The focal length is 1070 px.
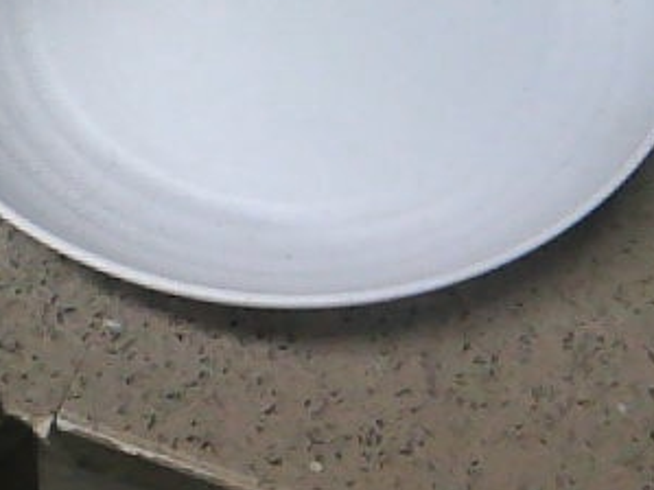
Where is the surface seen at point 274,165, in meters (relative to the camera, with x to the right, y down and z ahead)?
(-0.014, -0.021, 0.288)

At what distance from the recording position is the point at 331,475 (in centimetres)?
25.6

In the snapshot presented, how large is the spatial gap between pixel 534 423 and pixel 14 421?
0.174 metres

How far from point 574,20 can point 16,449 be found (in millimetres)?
236

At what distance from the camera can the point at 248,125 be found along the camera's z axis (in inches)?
11.52

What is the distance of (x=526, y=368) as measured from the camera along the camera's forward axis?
0.270 metres

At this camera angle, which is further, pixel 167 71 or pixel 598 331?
pixel 167 71

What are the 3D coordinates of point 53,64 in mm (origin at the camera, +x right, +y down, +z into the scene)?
(-75, -50, 297)

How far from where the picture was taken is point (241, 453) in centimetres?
25.8

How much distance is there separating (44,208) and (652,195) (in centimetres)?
16.0

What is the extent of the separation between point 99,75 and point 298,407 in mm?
108

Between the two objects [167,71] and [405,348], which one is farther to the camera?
[167,71]

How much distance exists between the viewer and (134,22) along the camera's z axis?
30.5cm

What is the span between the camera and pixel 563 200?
0.263 metres

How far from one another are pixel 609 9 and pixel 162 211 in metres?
0.139

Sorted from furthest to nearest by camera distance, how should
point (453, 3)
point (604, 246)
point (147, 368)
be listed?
1. point (453, 3)
2. point (604, 246)
3. point (147, 368)

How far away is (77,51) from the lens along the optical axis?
300 mm

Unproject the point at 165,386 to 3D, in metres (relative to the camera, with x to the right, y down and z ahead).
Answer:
(-0.039, 0.034, 0.264)

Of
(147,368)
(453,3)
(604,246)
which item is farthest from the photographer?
(453,3)

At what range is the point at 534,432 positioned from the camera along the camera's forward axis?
0.863 ft

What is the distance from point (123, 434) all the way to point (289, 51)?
0.377 ft

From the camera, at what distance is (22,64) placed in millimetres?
294

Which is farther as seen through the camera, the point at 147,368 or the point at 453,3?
the point at 453,3
